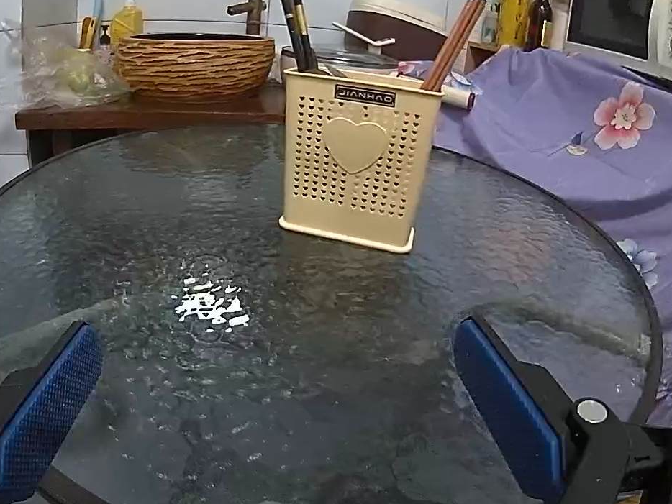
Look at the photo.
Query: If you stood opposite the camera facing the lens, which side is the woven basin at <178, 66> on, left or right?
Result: right
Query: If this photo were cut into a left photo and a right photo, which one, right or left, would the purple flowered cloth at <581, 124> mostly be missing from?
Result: left
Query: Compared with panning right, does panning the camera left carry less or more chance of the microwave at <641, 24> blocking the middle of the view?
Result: less
